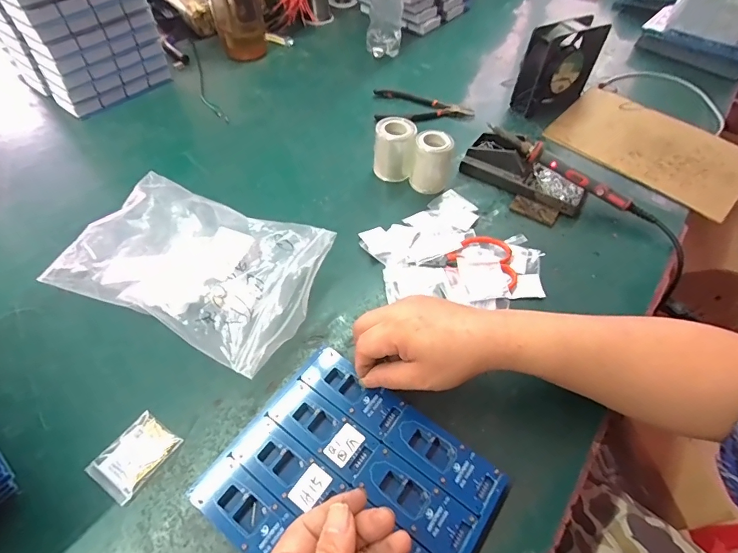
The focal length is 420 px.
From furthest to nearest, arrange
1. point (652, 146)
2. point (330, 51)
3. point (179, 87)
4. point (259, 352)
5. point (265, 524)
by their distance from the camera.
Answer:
point (330, 51), point (179, 87), point (652, 146), point (259, 352), point (265, 524)

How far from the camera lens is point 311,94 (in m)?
0.68

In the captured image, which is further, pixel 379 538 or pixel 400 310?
pixel 400 310

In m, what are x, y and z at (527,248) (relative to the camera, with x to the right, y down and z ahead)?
(0.184, -0.032, 0.491)

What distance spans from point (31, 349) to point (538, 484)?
1.560 ft

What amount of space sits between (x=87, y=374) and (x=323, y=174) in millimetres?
356

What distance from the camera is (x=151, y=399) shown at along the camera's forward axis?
372mm

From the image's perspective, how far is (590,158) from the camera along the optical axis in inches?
24.01

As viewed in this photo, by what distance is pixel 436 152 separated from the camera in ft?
1.69

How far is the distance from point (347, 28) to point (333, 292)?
63.4 cm

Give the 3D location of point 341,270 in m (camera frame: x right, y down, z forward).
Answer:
(-0.031, -0.007, 0.470)

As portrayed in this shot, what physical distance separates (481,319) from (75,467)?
0.35m

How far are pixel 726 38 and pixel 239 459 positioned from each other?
103.8 centimetres

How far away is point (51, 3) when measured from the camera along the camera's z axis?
0.53m

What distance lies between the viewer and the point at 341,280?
0.46m

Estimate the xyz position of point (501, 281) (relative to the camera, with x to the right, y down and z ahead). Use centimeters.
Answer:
(14.1, 0.5, 45.1)

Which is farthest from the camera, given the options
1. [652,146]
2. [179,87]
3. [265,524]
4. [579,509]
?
[179,87]

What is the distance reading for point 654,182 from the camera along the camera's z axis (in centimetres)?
57.6

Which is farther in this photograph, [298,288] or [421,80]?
[421,80]

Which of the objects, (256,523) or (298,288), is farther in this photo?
(298,288)

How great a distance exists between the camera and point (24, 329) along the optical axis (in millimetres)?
410

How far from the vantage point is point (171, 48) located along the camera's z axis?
28.84 inches

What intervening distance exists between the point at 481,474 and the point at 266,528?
169mm
